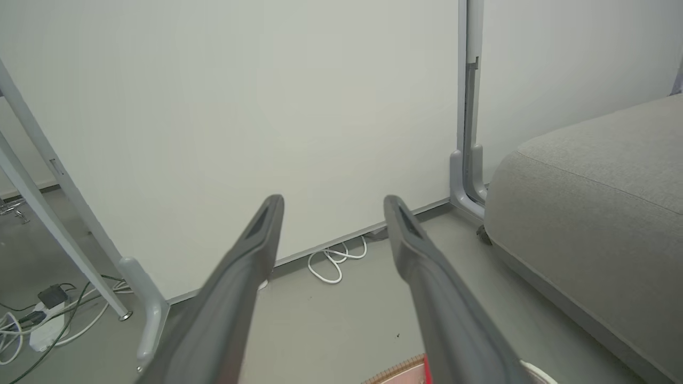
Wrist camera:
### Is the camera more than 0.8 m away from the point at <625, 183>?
No.

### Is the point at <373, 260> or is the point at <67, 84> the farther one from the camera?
The point at <373, 260>.

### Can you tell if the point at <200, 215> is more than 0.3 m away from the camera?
Yes.

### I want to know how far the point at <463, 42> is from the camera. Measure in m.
0.681 m.

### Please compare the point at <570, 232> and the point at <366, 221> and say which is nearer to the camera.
The point at <570, 232>.

